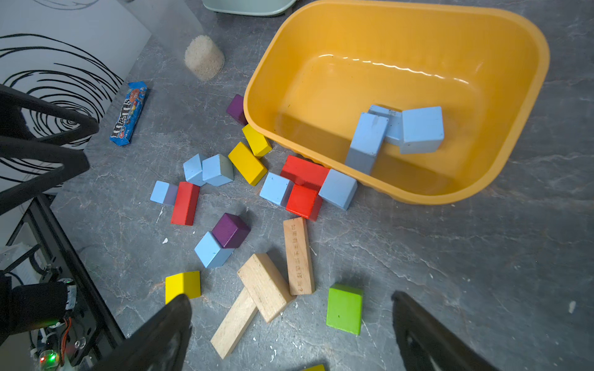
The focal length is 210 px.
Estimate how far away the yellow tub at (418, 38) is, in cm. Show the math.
Actual size ≈ 24.5 cm
Edges: (275, 34), (521, 132)
Apparent size = sqrt((521 - 275)^2 + (132 - 34)^2) = 265 px
Distance from the camera = focal length * actual size / apparent size = 210 * 24.5 / 265 = 19.4 cm
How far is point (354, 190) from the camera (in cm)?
21.9
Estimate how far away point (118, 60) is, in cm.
52.4
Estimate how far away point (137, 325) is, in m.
0.30
